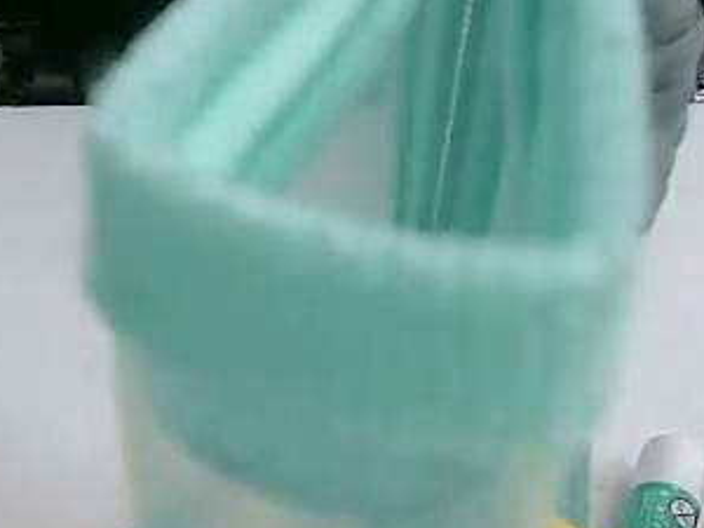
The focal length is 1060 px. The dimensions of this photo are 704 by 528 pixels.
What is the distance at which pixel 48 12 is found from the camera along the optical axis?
0.708 m

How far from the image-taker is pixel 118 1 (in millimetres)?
668

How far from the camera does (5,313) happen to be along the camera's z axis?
361mm

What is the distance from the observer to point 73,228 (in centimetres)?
40.1

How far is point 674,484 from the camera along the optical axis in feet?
0.974

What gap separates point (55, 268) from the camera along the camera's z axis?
382 mm

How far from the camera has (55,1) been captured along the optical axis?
0.694 meters

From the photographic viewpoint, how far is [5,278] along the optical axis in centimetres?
37.5

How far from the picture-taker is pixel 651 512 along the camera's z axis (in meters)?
0.288
